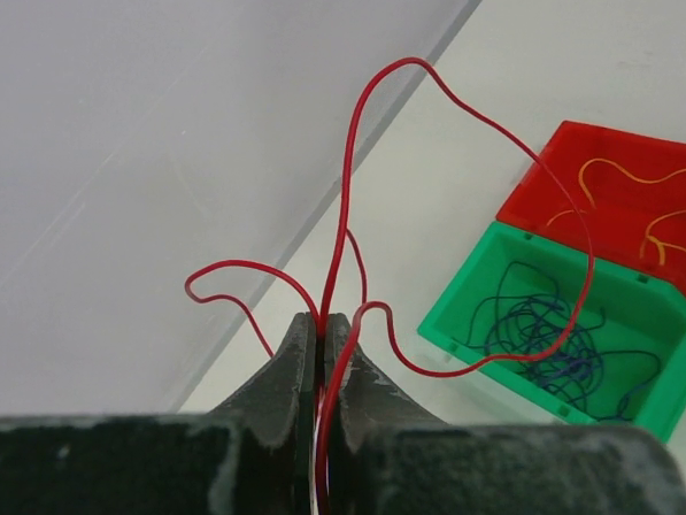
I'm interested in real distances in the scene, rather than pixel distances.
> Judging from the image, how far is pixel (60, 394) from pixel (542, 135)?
approximately 571 mm
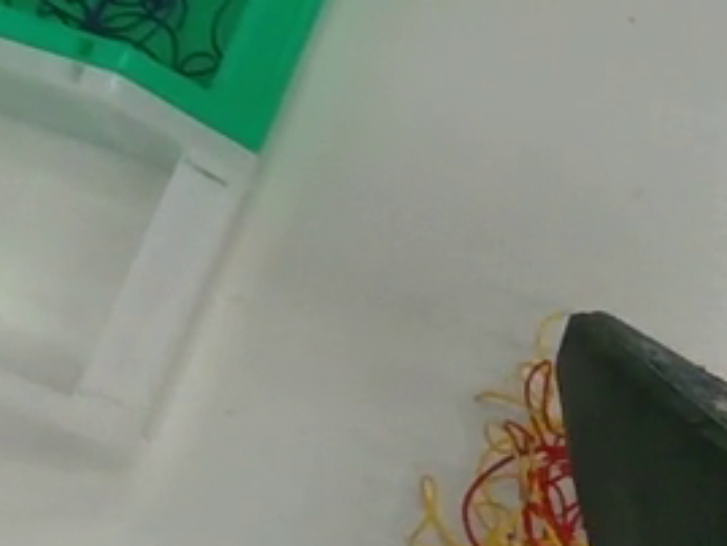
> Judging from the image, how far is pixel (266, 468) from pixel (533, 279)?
approximately 120 mm
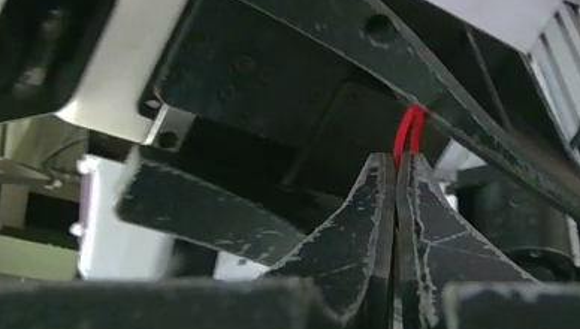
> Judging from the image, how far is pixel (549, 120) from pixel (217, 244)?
approximately 105 mm
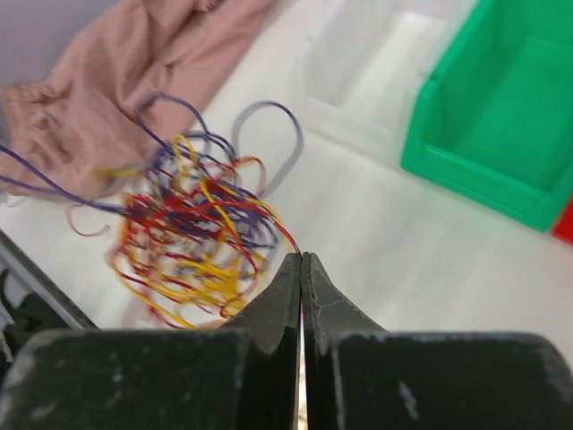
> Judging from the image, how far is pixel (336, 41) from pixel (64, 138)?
approximately 362 mm
